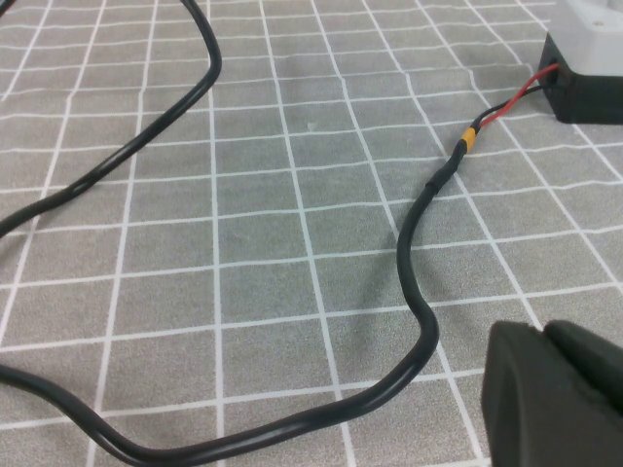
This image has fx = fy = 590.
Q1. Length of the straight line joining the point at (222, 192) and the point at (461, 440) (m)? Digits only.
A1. 0.192

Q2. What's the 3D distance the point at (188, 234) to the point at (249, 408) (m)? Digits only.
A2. 0.114

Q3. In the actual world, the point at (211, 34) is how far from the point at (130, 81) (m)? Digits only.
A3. 0.071

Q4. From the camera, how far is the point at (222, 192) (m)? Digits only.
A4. 0.345

